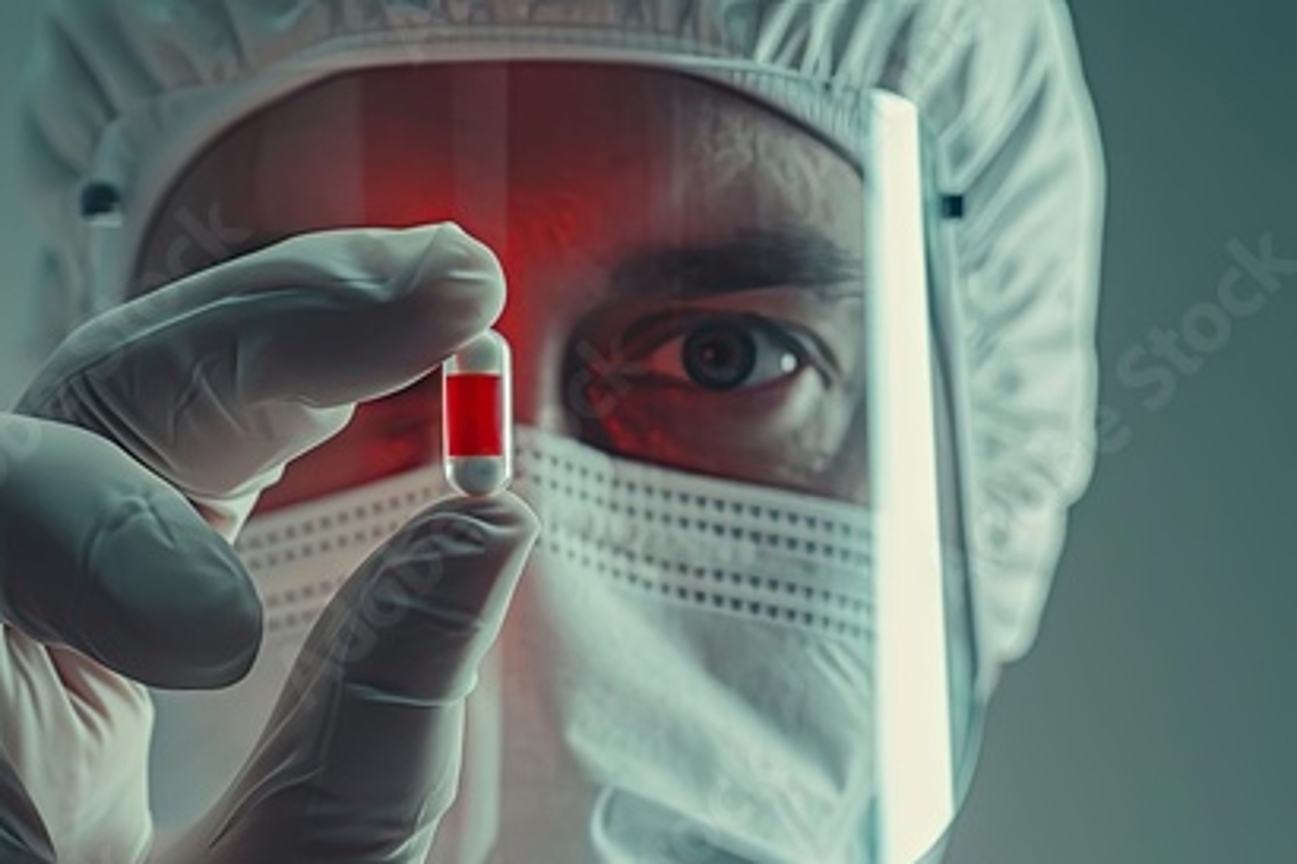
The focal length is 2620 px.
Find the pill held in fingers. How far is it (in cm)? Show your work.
Location: (479, 416)
Endpoints: (476, 495), (479, 337)
Apparent span = sqrt((479 - 476)**2 + (495 - 337)**2) = 158 px
Physical span ~ 2.0 cm
Distance from the camera = focal length * physical span / apparent span = 2620 * 2.0 / 158 = 33.2 cm
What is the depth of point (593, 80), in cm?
35.0
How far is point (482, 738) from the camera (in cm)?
34.3
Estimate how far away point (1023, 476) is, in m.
0.408
